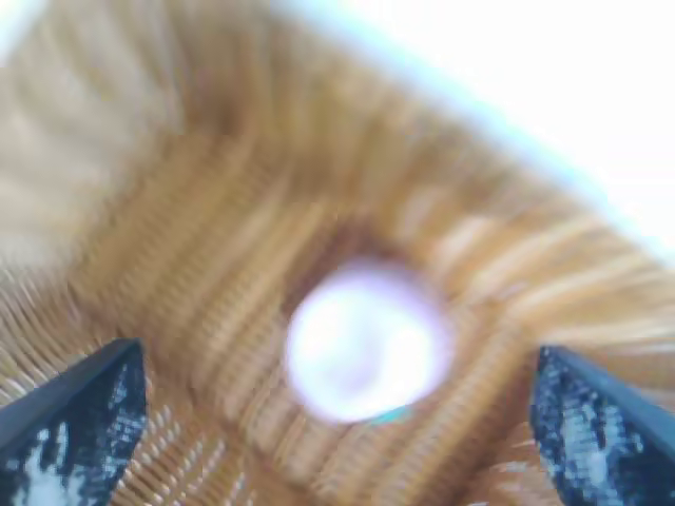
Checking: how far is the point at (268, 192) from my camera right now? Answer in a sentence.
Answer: Along the camera's viewing axis, the point at (268, 192) is 10.7 inches out.
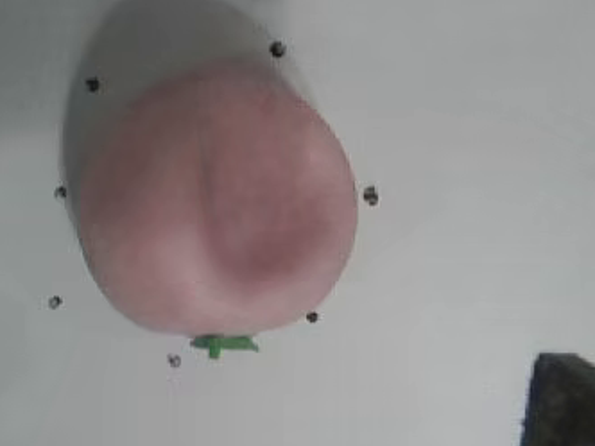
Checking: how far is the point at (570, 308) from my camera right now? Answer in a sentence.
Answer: Along the camera's viewing axis, the point at (570, 308) is 10.0 inches out.
